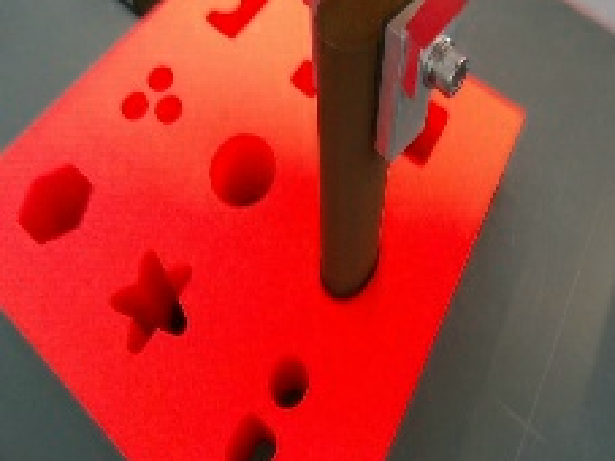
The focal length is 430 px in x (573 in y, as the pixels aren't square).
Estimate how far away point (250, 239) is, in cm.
20.8
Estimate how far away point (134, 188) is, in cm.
21.8
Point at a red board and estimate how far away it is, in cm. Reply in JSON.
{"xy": [161, 221], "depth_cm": 21.1}
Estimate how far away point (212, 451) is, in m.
0.168
